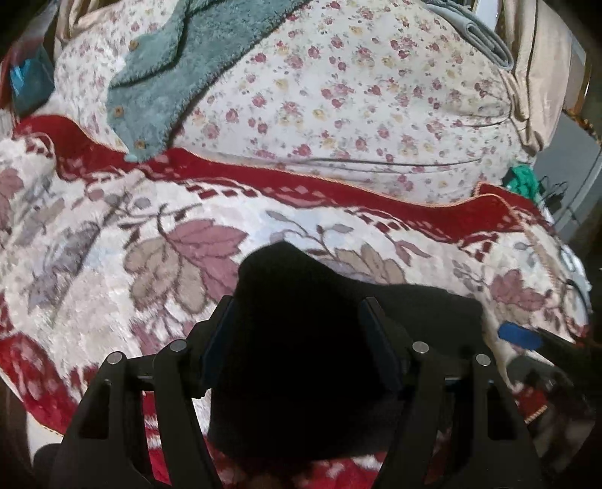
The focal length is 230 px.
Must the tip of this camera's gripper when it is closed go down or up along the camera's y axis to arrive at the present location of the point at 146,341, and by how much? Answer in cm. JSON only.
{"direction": "down", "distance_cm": 4.8}

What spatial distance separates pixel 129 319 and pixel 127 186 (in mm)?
206

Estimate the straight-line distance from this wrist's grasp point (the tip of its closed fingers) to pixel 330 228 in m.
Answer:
0.194

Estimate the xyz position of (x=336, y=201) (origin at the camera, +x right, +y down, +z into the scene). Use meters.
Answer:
(0.066, -0.076, 0.385)

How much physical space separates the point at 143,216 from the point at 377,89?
1.670 ft

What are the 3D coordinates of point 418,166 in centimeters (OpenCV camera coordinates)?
(26.8, -17.7, 44.3)

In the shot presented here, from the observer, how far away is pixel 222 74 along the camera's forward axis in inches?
14.14

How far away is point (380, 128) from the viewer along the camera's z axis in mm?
419

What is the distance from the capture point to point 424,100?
41.7 centimetres

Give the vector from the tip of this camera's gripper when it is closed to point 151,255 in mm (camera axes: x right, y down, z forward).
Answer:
(-156, -24, 81)

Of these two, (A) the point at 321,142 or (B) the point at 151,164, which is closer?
(B) the point at 151,164

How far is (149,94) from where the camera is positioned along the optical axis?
32.8cm

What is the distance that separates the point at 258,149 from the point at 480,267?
51.8 cm

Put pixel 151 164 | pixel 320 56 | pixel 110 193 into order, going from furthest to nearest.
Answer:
pixel 320 56, pixel 151 164, pixel 110 193

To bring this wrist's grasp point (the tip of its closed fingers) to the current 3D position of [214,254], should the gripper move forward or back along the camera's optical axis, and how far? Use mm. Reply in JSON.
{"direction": "forward", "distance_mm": 104}

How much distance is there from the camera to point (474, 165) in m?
0.445

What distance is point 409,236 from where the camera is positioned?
0.358m

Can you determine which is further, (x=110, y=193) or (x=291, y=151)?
(x=291, y=151)

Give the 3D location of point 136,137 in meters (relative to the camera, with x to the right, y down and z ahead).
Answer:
(-0.345, -0.232, 0.365)

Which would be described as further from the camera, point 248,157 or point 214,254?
point 248,157

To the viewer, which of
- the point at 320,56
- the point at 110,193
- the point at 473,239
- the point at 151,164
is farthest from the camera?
the point at 473,239

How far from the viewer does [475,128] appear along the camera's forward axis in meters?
0.437

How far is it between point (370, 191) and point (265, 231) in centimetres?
29.0

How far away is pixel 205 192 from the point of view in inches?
12.43

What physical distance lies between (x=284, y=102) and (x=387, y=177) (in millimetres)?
265

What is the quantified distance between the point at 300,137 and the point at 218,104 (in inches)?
7.07

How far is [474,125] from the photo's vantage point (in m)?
0.436
